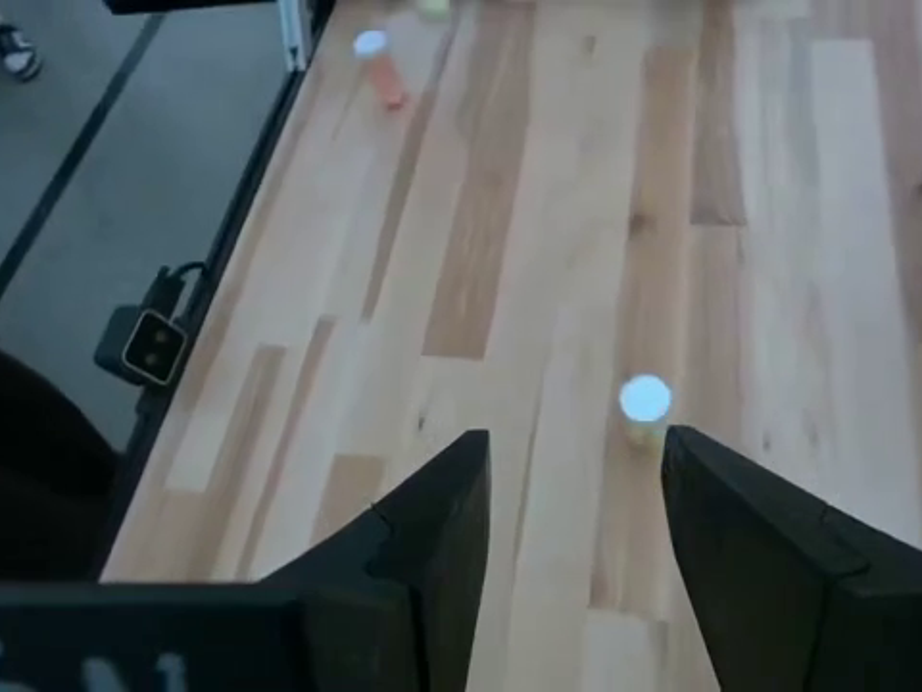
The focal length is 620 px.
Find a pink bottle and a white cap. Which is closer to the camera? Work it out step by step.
Pink bottle: pixel (371, 50), depth ≈ 50.0 cm
White cap: pixel (646, 396), depth ≈ 32.6 cm
Depths: 32.6 < 50.0
Closer to the camera: white cap
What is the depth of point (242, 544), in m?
0.40
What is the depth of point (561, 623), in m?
0.34
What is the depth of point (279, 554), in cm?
39.0
